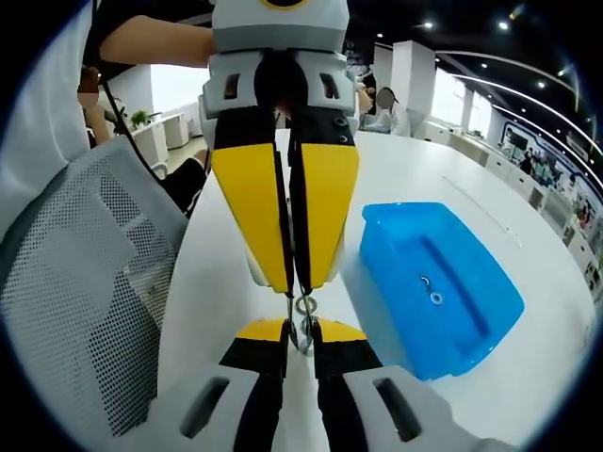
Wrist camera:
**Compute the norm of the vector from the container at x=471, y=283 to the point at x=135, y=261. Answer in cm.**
around 38.4 cm

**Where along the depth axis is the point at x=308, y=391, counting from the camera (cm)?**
around 10.5 cm

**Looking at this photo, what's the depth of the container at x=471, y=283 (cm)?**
around 15.4 cm

